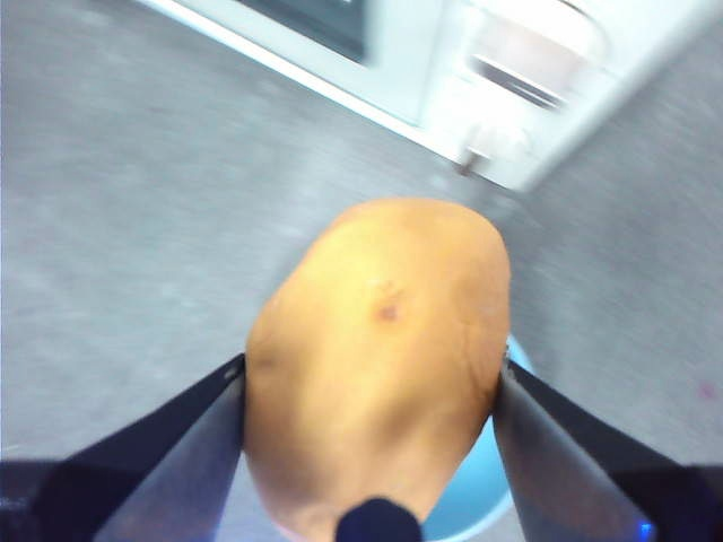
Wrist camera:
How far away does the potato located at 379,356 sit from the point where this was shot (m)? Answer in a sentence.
The distance from the camera to the potato located at 379,356 is 0.103 meters.
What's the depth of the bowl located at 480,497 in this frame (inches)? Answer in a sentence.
The estimated depth of the bowl located at 480,497 from the camera is 9.9 inches.
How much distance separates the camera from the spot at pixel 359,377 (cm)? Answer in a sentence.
Relative to the camera, the spot at pixel 359,377 sits at a depth of 10.3 centimeters.
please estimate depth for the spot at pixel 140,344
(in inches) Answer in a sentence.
The spot at pixel 140,344 has a depth from the camera of 11.8 inches.
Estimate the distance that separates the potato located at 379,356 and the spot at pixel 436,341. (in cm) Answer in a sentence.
The Euclidean distance from the potato located at 379,356 to the spot at pixel 436,341 measures 1.3 centimeters.
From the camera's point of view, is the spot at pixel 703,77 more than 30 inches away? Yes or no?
No.
